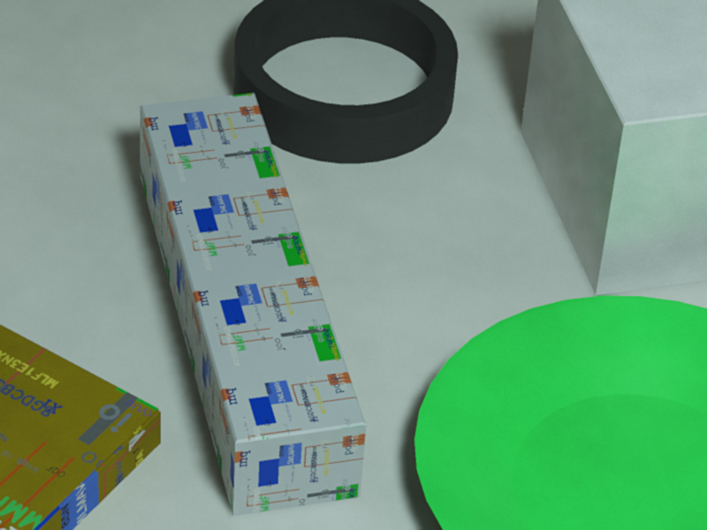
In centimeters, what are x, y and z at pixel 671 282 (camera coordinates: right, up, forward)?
(12.4, -0.7, 96.2)

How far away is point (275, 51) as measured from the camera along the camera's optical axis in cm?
105.7

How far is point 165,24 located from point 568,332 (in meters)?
0.257

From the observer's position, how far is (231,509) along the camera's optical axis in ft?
2.835

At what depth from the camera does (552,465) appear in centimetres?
88.5

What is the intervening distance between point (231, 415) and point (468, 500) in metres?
0.088

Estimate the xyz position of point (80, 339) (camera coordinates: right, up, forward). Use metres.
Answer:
(-0.102, -0.028, 0.925)

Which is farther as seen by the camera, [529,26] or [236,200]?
[529,26]

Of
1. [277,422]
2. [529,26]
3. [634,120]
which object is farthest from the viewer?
[529,26]

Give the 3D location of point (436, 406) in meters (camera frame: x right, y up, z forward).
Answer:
(0.030, -0.051, 0.882)

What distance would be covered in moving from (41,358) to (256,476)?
0.097m

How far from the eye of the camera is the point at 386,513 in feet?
2.851

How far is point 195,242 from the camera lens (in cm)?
91.0

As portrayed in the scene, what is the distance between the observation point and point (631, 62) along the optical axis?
3.035 feet

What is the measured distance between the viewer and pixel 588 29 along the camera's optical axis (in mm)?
939

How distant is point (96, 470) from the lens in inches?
33.64

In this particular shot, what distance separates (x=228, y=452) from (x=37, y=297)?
126 mm

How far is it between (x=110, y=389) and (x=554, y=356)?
0.165 metres

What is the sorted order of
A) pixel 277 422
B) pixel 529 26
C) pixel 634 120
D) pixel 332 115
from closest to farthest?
pixel 277 422 < pixel 634 120 < pixel 332 115 < pixel 529 26

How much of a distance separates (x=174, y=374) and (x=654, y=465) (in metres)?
0.179

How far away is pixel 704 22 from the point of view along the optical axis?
946 mm

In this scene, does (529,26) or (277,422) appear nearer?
(277,422)
